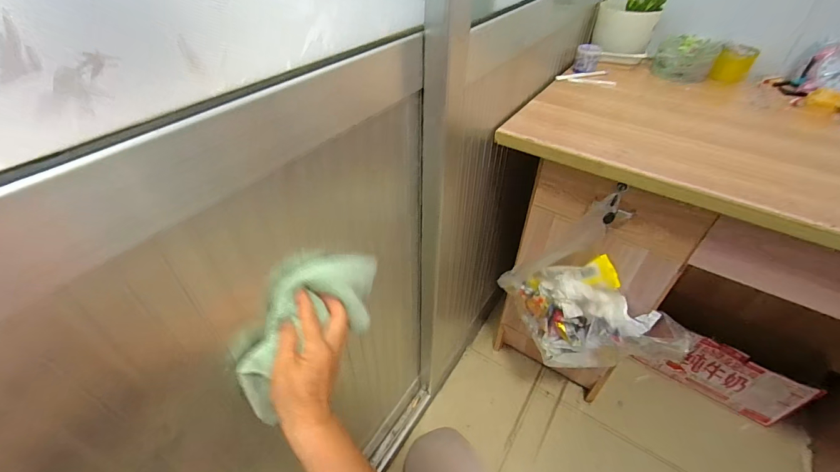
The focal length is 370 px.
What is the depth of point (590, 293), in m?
0.650
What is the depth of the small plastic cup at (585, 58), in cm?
84.6
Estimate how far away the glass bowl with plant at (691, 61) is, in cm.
83.6
